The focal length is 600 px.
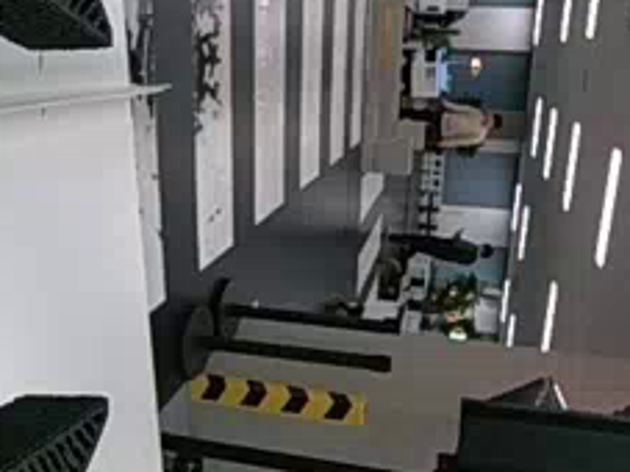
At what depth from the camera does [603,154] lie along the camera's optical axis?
6.666 meters

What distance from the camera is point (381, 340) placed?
3.280 meters

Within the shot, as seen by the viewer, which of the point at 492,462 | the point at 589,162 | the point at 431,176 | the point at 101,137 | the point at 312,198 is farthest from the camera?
the point at 431,176

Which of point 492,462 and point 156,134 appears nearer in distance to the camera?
point 492,462

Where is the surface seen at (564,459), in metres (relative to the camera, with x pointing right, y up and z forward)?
(0.707, -0.633, 1.685)

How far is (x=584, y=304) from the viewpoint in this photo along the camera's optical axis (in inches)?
269.68

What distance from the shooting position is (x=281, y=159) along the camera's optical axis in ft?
12.464

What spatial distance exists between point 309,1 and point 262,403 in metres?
2.716

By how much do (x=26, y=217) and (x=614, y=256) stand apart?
6154 mm

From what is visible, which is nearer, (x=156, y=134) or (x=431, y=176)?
(x=156, y=134)

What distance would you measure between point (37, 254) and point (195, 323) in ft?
7.134

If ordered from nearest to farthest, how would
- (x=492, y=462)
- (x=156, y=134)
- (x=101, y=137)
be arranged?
1. (x=101, y=137)
2. (x=492, y=462)
3. (x=156, y=134)

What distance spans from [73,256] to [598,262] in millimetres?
6670

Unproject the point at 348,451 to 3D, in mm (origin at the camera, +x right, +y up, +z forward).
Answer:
(147, -934, 2629)

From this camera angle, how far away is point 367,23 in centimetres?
622.4

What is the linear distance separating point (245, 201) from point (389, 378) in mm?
1195

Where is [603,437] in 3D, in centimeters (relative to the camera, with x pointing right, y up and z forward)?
(81.4, -56.8, 167.2)

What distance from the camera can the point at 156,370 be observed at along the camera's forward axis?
8.014 feet

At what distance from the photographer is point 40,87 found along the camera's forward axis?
517 millimetres

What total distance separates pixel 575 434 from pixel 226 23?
2.180 metres

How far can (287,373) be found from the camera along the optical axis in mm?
2842

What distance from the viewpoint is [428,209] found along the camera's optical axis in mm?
14894

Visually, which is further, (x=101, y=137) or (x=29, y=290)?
(x=101, y=137)
